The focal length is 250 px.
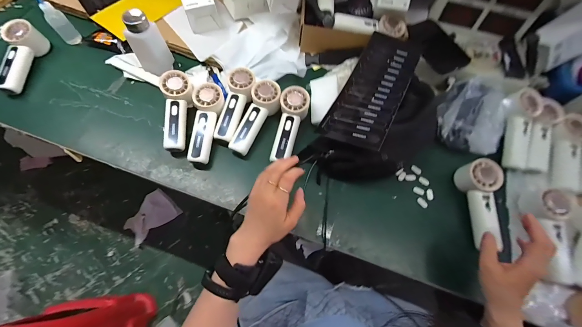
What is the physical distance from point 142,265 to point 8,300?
1.414 feet

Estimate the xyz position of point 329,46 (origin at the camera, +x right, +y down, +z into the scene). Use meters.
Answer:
(0.088, -0.266, 0.568)

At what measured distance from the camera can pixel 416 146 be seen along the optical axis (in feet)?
1.623

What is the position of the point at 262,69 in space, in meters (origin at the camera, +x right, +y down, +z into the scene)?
(-0.063, -0.210, 0.558)

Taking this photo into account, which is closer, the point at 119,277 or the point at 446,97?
the point at 446,97

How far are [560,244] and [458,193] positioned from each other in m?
0.170

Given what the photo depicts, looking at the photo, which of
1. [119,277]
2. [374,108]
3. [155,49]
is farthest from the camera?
[119,277]

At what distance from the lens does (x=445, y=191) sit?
0.480 meters

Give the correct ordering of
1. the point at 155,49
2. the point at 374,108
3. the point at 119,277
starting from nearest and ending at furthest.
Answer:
the point at 374,108
the point at 155,49
the point at 119,277

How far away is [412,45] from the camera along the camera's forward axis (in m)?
0.536

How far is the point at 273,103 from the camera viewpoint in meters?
0.493

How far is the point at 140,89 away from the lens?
0.537 metres

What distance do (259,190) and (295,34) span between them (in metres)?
0.431

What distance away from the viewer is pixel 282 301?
0.522 meters

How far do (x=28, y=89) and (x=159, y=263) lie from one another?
76.8cm

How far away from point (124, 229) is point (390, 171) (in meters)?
1.105

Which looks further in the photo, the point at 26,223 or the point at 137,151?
the point at 26,223

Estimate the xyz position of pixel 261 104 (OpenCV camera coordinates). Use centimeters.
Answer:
(-5.8, -11.7, 49.1)

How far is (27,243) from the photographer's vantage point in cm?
103.9

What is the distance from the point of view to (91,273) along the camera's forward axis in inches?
39.96

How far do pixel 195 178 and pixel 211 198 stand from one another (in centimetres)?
5.2

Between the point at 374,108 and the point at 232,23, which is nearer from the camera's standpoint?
the point at 374,108

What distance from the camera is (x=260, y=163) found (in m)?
0.478
